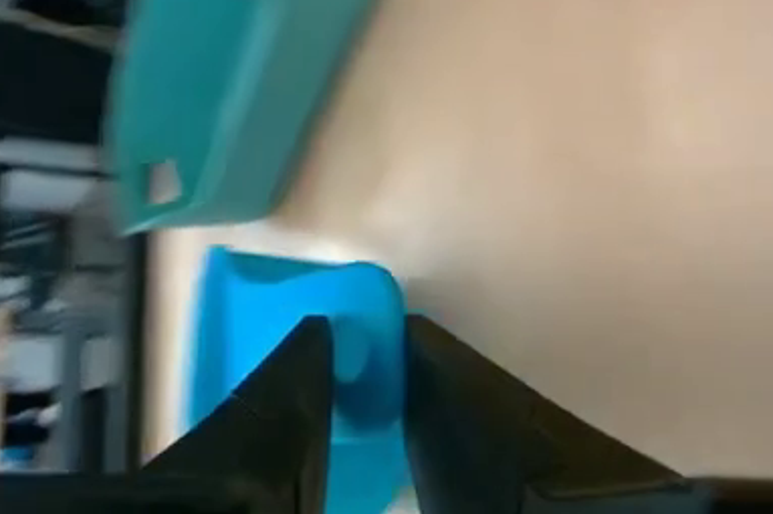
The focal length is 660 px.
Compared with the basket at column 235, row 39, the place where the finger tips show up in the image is lower.
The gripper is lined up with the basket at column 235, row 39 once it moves 4 cm to the left and 3 cm up.
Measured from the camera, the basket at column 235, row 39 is 32 cm away.
